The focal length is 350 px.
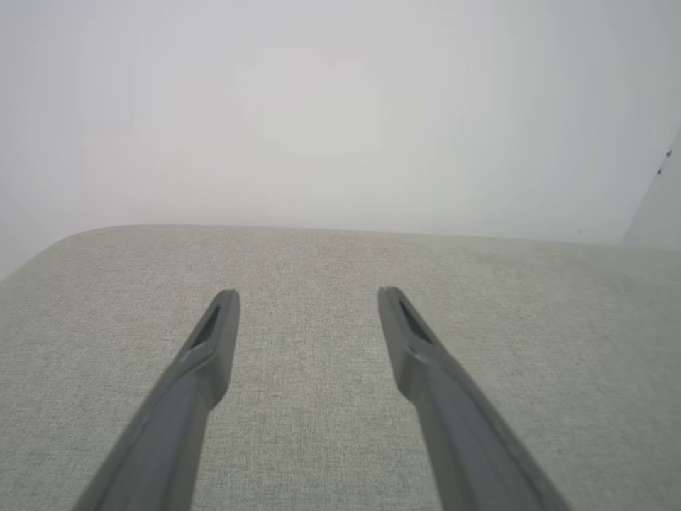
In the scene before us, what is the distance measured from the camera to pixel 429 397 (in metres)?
0.07

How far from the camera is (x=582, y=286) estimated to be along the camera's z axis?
40.3cm

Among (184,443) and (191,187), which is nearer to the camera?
(184,443)

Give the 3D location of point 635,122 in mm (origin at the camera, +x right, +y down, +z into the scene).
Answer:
(541, -244, 659)

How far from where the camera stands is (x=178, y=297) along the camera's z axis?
1.092 feet

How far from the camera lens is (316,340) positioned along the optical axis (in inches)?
11.52

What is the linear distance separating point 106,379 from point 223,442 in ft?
0.35

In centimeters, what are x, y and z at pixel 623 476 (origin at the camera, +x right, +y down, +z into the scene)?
(17.5, 13.7, 22.5)

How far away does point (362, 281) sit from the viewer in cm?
37.5

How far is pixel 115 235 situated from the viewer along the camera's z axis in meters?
0.46

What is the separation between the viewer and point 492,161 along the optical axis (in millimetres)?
664

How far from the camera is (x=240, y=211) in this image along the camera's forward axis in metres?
0.65

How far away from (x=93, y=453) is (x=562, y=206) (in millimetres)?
827

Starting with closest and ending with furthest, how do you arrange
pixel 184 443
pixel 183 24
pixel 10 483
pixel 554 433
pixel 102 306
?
pixel 184 443 < pixel 10 483 < pixel 554 433 < pixel 102 306 < pixel 183 24

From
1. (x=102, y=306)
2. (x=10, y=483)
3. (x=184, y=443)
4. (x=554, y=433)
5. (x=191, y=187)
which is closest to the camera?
(x=184, y=443)

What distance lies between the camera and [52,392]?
233 millimetres

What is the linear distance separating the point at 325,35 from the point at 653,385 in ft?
1.81

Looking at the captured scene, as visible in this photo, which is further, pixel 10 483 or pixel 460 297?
pixel 460 297

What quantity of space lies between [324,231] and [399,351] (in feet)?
1.35

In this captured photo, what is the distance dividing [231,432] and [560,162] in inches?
28.60

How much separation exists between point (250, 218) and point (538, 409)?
54.0 cm

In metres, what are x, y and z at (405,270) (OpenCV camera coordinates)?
(0.072, 0.016, 0.402)
